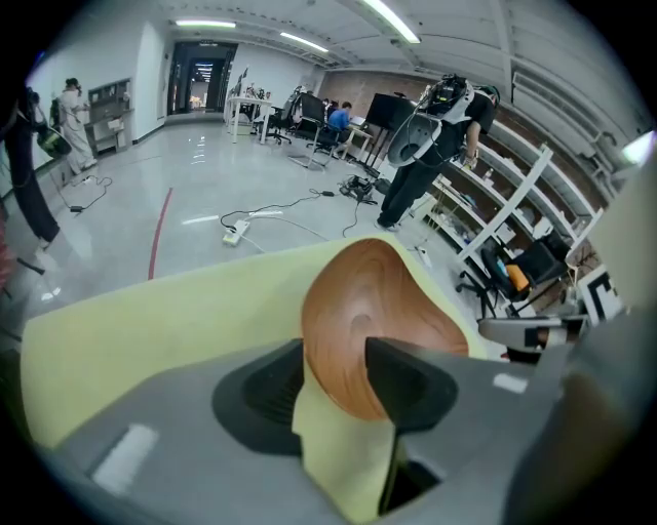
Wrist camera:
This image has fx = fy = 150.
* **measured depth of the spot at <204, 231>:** 73cm
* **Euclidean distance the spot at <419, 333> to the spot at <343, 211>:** 132cm
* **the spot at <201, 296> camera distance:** 17cm
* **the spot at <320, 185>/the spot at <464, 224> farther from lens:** the spot at <464, 224>
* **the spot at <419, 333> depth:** 21cm
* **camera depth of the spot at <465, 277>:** 153cm
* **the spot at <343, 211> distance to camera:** 140cm
